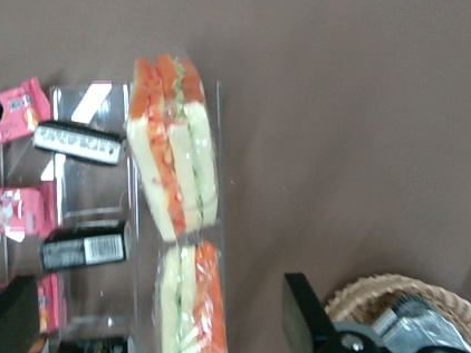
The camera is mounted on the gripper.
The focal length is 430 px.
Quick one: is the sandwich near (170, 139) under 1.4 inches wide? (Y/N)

N

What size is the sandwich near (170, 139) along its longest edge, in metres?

Roughly 0.140 metres at its longest.

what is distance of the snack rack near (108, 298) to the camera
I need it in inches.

About 20.3 inches.

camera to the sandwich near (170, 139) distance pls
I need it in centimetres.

That's 27.1 centimetres.

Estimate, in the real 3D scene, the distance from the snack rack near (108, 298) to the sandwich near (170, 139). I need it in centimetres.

My estimate is 32.4 centimetres.

